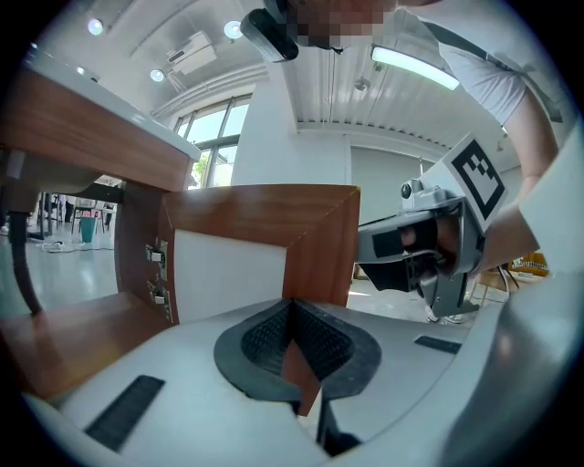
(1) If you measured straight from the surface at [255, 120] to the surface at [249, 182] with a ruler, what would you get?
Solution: about 1.79 meters
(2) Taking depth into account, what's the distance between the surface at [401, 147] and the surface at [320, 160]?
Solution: about 2.13 meters
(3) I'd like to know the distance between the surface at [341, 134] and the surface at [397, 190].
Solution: about 1.81 meters
